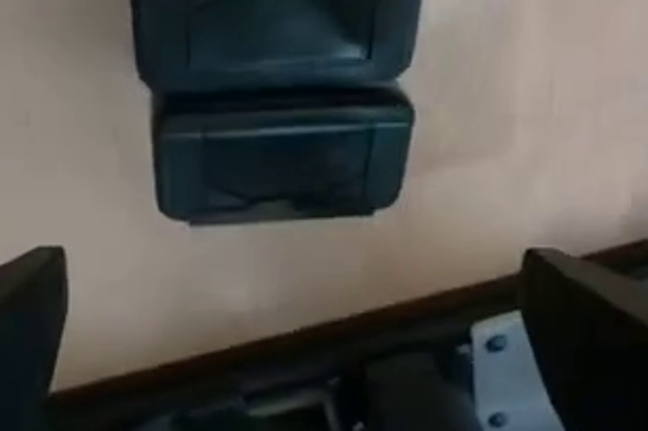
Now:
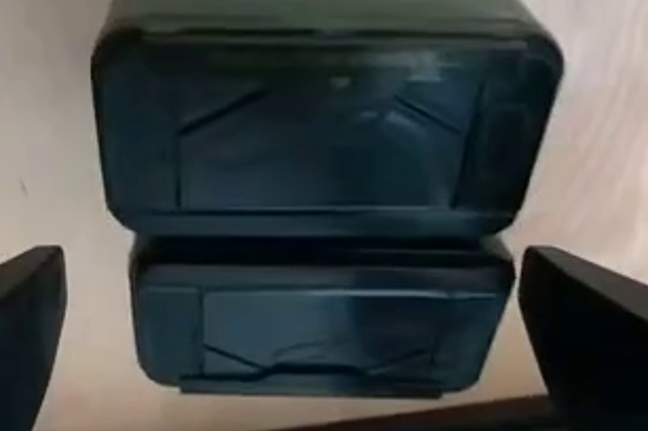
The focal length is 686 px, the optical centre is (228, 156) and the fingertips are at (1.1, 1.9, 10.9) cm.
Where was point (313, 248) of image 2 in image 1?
[278, 96]
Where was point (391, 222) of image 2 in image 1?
[329, 74]
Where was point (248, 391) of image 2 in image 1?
[238, 219]
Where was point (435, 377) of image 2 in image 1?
[366, 197]
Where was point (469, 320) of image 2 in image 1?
[385, 147]
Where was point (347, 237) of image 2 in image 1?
[300, 86]
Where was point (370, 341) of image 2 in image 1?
[319, 170]
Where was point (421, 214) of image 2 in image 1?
[348, 66]
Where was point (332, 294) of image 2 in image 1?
[292, 132]
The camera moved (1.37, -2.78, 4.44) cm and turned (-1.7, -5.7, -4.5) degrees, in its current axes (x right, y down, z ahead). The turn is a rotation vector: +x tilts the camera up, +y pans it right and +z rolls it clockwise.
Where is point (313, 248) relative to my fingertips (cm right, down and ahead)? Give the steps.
In image 1: (278, 96)
Lens distortion: small
With the camera's turn undone = (278, 96) rotated by (1.7, 5.7, 4.5) degrees = (353, 81)
Disparity in y = 81 - 248 = -167 px
Pixels from centre = 81 - 156 = -75 px
Depth = (focal length * move down - pixels from centre * move ahead) / disparity = (686 * (-2.78) - (-75) * 4.44) / (-167) = (-1907.08 - (-333)) / (-167) = -1574.08 / (-167) = 9.4 cm
Right of the camera = (x - centre x) * depth / focal length = (313 - 228) * 9.4 / 686 = 1.2 cm
Down from the camera = (y - centre y) * depth / focal length = (248 - 156) * 9.4 / 686 = 1.3 cm
Offset = (right, down, depth) - fingertips = (1.2, 1.3, 9.4) - (1.1, 1.9, 10.9) = (0.1, -0.6, -1.5) cm
Between the fingers? maybe
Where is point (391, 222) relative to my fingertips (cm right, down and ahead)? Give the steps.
In image 1: (329, 74)
Lens distortion: small
With the camera's turn undone = (329, 74) rotated by (1.7, 5.7, 4.5) degrees = (408, 63)
Disparity in y = 63 - 222 = -159 px
Pixels from centre = 63 - 156 = -93 px
Depth = (focal length * move down - pixels from centre * move ahead) / disparity = (686 * (-2.78) - (-93) * 4.44) / (-159) = (-1907.08 - (-412.92)) / (-159) = -1494.16 / (-159) = 9.4 cm
Right of the camera = (x - centre x) * depth / focal length = (391 - 228) * 9.4 / 686 = 2.2 cm
Down from the camera = (y - centre y) * depth / focal length = (222 - 156) * 9.4 / 686 = 0.9 cm
Offset = (right, down, depth) - fingertips = (2.2, 0.9, 9.4) - (1.1, 1.9, 10.9) = (1.1, -1.0, -1.5) cm
Between the fingers? maybe
